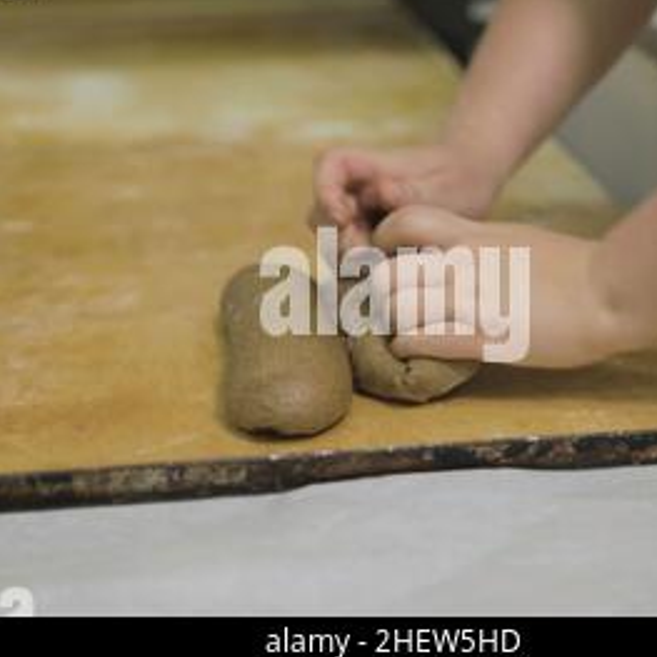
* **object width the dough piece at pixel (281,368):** 9 cm.
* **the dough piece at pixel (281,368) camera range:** 121 cm.
